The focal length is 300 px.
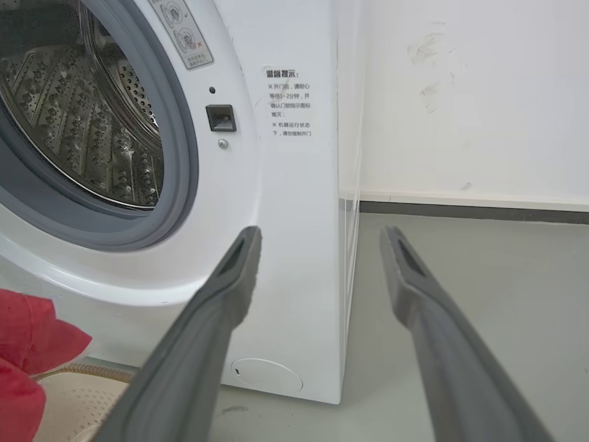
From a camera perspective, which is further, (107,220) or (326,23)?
(107,220)

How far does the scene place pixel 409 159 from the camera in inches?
32.99

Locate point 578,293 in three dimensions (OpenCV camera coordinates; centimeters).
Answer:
(64.3, 16.4, 62.7)

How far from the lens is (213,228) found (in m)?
0.34

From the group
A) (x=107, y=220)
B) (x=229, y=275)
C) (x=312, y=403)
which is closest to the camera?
(x=229, y=275)

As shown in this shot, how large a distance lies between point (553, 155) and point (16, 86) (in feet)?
3.65

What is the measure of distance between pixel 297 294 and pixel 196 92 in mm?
226

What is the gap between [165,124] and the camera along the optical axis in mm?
270

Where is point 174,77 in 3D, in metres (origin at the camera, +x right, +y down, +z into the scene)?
(-0.098, -0.117, 0.251)

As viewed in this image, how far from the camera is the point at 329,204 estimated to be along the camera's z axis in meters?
0.26

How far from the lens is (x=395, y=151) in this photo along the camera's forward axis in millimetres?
834

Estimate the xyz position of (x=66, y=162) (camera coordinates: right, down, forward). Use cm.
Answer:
(-35.9, -9.2, 49.3)

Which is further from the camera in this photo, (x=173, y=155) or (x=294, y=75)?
(x=173, y=155)

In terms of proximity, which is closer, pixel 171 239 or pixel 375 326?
pixel 171 239

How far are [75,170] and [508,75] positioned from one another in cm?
90.1

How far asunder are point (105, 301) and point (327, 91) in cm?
43.0

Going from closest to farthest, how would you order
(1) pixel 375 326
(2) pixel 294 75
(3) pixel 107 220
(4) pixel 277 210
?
1. (2) pixel 294 75
2. (4) pixel 277 210
3. (3) pixel 107 220
4. (1) pixel 375 326

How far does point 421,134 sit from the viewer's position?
31.07 inches

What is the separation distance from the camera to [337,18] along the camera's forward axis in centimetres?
18.7

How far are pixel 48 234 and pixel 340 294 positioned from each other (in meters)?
0.40

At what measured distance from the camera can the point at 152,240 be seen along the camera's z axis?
1.234 ft

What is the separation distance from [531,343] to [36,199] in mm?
855

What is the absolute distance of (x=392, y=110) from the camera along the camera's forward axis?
0.77 metres
